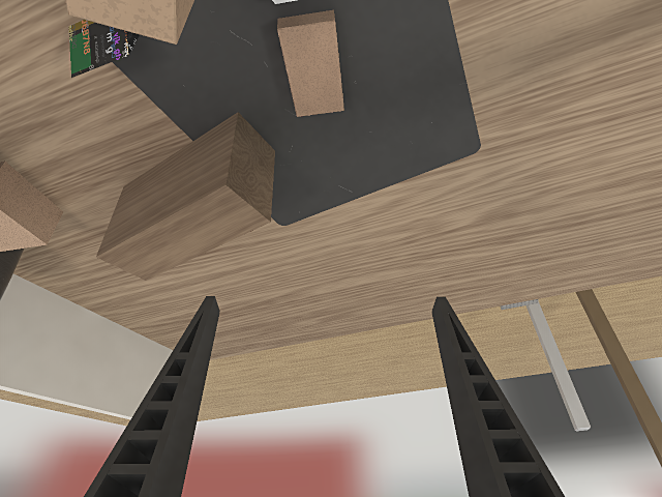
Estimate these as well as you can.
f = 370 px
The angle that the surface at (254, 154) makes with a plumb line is 0 deg.
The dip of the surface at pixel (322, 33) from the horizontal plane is 0 deg.
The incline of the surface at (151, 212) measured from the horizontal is 90 deg.
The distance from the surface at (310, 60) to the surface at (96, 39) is 0.190 m.
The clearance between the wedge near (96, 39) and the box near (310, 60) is 0.126 m.
